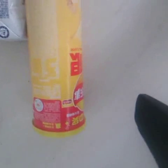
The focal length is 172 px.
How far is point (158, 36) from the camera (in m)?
0.23
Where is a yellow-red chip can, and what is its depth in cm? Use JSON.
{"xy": [57, 70], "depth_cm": 18.3}
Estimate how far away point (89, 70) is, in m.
0.25
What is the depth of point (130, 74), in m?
0.24
